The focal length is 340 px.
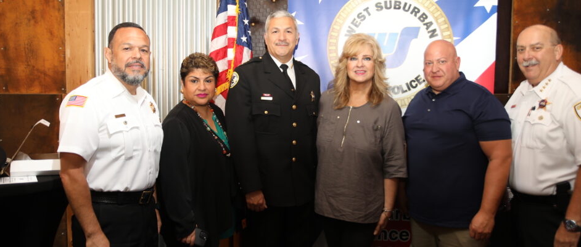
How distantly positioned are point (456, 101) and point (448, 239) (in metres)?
0.82

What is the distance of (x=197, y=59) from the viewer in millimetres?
2073

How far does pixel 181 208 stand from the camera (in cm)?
180

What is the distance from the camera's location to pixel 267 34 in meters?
2.33

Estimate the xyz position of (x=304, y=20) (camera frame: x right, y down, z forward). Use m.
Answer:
(0.13, -0.91, 3.01)

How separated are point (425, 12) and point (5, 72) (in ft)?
11.6

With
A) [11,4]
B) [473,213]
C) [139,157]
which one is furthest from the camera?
[11,4]

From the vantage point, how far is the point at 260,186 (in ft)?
6.91

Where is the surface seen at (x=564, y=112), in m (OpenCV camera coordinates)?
(1.51, -0.06, 1.91)

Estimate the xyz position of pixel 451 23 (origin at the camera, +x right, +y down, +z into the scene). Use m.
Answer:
(1.38, -0.86, 2.94)

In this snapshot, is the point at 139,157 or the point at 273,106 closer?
the point at 139,157

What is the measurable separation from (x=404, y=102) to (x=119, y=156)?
2.31 metres

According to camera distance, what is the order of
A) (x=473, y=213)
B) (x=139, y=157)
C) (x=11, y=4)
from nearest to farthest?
(x=139, y=157) < (x=473, y=213) < (x=11, y=4)

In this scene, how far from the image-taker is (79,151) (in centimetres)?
146

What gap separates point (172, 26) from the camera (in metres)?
2.95

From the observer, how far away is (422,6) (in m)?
2.95

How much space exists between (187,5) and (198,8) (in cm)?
10

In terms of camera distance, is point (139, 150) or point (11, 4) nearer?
point (139, 150)

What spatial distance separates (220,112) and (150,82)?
3.31 feet

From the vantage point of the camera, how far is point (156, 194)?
1.97m

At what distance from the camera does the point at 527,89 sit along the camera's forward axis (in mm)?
2179

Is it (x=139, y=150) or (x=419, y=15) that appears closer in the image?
(x=139, y=150)

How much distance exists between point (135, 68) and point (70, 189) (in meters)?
0.65
